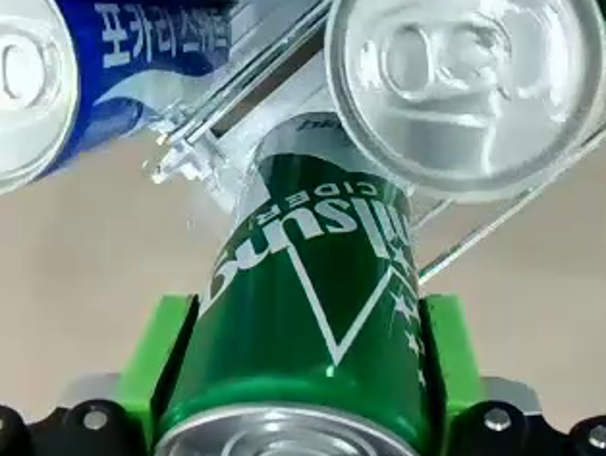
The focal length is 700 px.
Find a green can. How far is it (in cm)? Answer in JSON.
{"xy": [292, 451], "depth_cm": 9.3}
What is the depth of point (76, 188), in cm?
29.4
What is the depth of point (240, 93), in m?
0.270
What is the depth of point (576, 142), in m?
0.124
